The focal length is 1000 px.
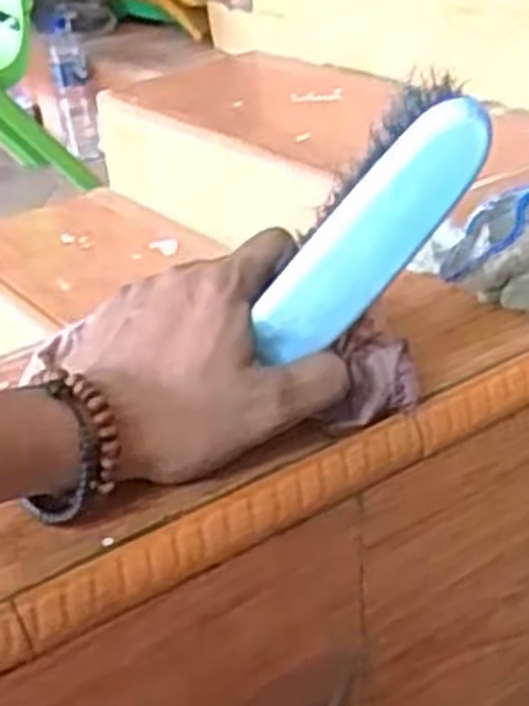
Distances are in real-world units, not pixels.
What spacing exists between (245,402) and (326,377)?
1.59 inches

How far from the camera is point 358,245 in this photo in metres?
0.405

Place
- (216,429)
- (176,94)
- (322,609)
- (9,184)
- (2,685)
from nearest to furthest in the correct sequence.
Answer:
(2,685)
(216,429)
(322,609)
(176,94)
(9,184)

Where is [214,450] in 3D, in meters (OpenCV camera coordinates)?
(-0.020, 0.040, 0.408)

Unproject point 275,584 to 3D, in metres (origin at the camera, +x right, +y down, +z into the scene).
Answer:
(0.005, 0.103, 0.438)

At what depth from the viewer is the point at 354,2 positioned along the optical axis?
5.262 ft

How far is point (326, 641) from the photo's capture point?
475mm

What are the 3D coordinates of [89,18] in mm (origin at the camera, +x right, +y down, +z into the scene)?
(-384, -727, 2211)

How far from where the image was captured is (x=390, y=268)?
41.3cm

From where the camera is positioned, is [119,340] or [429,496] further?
[429,496]

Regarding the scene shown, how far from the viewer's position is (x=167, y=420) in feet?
1.312

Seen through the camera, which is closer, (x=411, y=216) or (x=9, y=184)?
(x=411, y=216)

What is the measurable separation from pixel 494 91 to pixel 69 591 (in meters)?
1.145

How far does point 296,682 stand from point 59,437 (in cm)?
18.2

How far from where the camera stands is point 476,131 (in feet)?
1.300

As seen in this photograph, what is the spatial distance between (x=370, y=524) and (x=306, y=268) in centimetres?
12.9

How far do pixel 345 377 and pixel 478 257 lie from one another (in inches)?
5.74

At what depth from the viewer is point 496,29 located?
136.3 cm

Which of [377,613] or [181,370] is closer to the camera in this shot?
[181,370]

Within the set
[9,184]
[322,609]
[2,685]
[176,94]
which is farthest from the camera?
[9,184]

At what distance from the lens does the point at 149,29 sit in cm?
219.4

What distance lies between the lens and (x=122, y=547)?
0.392 m

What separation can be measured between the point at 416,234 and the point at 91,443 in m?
0.154
